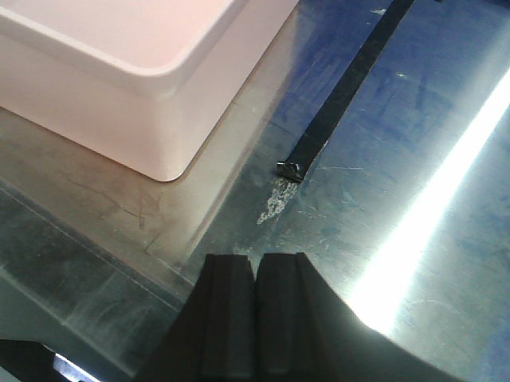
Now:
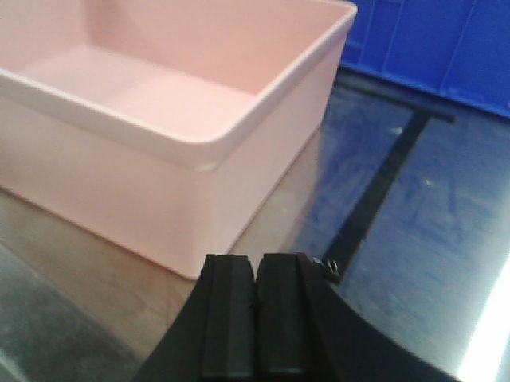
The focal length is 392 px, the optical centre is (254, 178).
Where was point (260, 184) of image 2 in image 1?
[226, 86]
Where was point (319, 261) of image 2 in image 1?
[283, 163]
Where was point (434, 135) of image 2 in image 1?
[417, 17]
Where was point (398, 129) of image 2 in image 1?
[382, 10]
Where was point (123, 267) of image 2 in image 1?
[93, 169]
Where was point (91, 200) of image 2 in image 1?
[50, 107]
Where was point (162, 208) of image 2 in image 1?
[123, 123]
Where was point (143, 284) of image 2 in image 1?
[115, 187]
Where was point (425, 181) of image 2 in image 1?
[399, 73]
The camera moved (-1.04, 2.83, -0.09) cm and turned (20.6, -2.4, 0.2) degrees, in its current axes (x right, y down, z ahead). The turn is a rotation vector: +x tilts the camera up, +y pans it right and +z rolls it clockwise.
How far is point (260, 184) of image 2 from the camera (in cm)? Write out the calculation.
In image 1: (226, 86)
Lens distortion: small
Without the rotation = (226, 86) rotated by (-20.6, 2.4, -0.2) degrees = (243, 229)
Disparity in y = 229 − 184 = 45 px
Pixels from centre = 229 − 178 = 51 px
Depth = (focal length × move down − pixels from centre × move ahead) ÷ disparity = (392 × 2.83 − 51 × (-0.09)) ÷ 45 = (1109.36 − (-4.59)) ÷ 45 = 1113.95 ÷ 45 = 24.8 cm
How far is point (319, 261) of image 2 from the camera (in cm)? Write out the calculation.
In image 1: (283, 163)
Lens distortion: small
Without the rotation = (283, 163) rotated by (-20.6, 2.4, -0.2) degrees = (302, 309)
Disparity in y = 309 − 261 = 48 px
Pixels from centre = 309 − 178 = 131 px
Depth = (focal length × move down − pixels from centre × move ahead) ÷ disparity = (392 × 2.83 − 131 × (-0.09)) ÷ 48 = (1109.36 − (-11.79)) ÷ 48 = 1121.15 ÷ 48 = 23.4 cm
